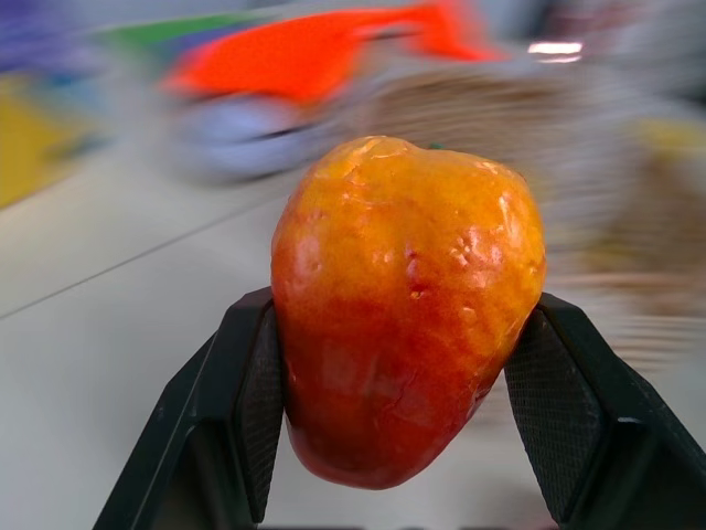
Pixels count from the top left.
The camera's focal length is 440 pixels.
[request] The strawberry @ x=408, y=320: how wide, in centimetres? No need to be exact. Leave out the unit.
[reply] 5
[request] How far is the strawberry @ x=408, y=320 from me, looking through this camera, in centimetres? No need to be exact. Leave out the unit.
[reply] 7
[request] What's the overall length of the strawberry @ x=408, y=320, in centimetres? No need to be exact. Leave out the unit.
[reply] 7
